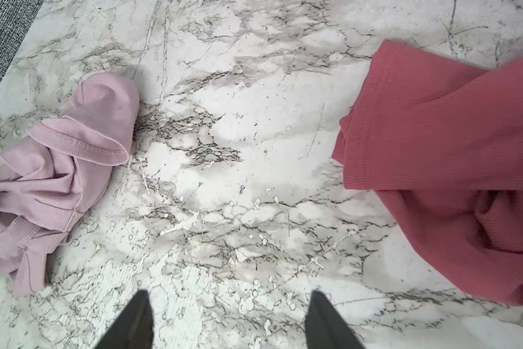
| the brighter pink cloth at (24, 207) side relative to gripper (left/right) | left |
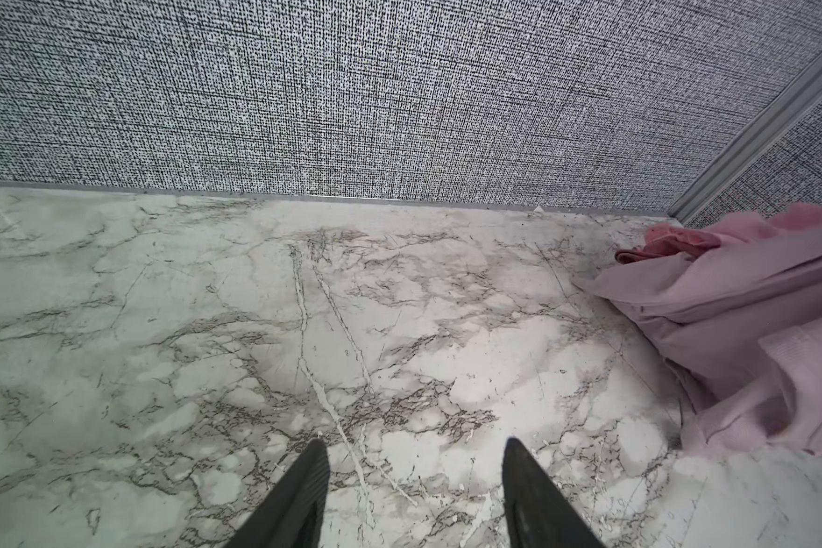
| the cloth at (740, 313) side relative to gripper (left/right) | right |
